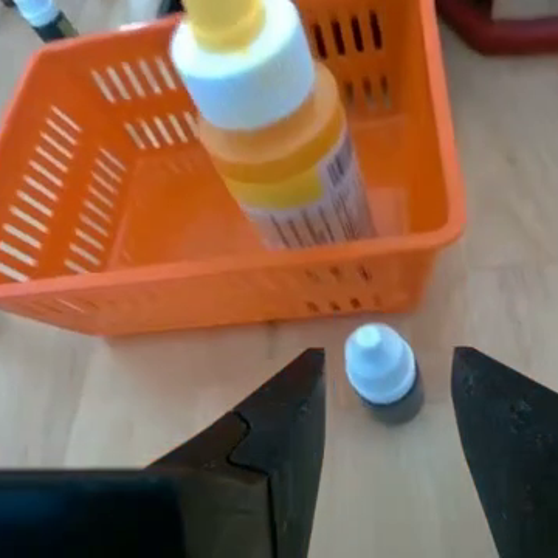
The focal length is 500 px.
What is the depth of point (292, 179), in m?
0.114
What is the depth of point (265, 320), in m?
0.170
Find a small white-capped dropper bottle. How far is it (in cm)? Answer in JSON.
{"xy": [383, 371], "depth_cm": 12.4}
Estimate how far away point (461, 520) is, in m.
0.136
